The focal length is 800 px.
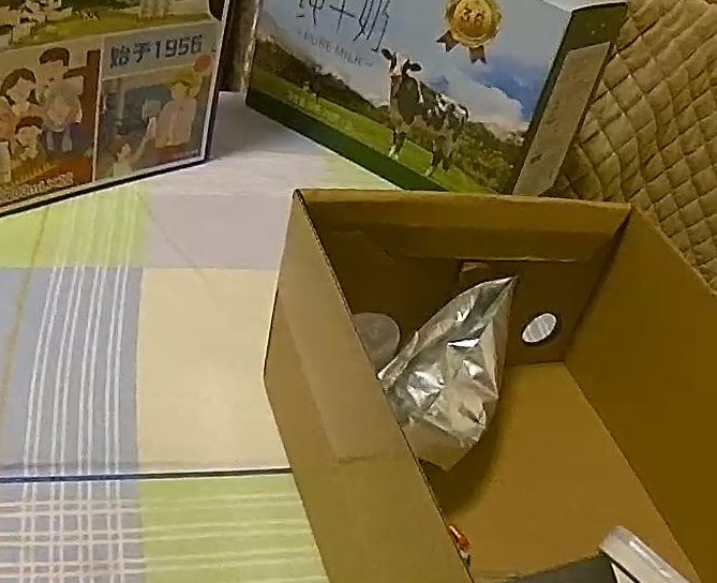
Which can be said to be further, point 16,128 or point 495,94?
point 495,94

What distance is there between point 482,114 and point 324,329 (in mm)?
317

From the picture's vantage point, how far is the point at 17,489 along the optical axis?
0.367 meters

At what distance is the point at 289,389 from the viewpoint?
40.7cm

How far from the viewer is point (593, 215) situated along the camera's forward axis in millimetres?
451

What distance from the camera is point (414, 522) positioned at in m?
0.259

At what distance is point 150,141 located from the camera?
592mm

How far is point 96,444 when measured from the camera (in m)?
0.401

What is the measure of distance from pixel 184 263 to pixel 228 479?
18.5 centimetres

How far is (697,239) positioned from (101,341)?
2.394 feet

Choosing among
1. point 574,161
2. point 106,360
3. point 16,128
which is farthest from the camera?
point 574,161

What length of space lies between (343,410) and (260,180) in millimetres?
352

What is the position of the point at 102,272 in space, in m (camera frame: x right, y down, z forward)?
(-0.169, -0.016, 0.511)

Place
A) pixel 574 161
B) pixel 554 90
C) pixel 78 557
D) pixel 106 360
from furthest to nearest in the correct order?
pixel 574 161 > pixel 554 90 > pixel 106 360 > pixel 78 557

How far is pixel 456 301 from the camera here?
16.71 inches

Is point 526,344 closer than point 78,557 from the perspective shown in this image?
No

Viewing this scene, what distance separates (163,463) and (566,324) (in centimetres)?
27.0

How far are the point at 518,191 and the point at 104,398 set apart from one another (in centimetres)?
37.2

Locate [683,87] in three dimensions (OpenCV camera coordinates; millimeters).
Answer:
(347, -232, 803)

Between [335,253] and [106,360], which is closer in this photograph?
[335,253]

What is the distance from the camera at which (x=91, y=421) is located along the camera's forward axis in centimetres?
41.3

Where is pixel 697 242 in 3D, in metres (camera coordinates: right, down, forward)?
(0.410, -0.070, 0.917)

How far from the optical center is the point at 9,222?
53.2cm
